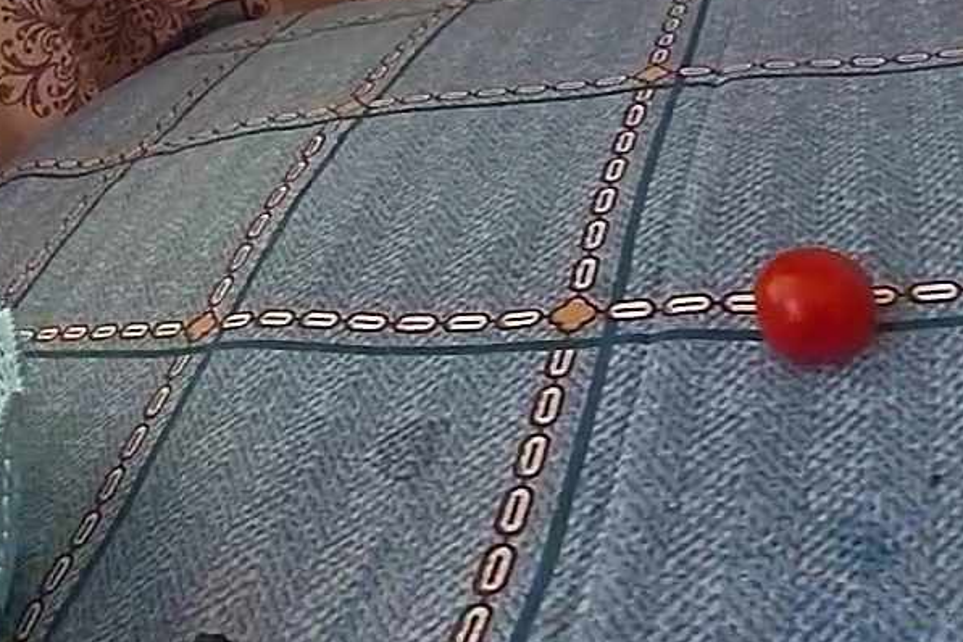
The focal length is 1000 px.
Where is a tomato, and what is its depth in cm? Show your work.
Position in the image: (817, 305)
Edge pixels: (754, 316), (875, 297)
Apparent size = √((875 - 754)² + (316 - 297)²) = 122 px
Actual size ≈ 2.8 cm
Depth = focal length · actual size / apparent size = 1000 · 2.8 / 122 = 23.0 cm
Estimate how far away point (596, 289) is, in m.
0.270
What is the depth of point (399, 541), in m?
0.223
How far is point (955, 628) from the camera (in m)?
0.173
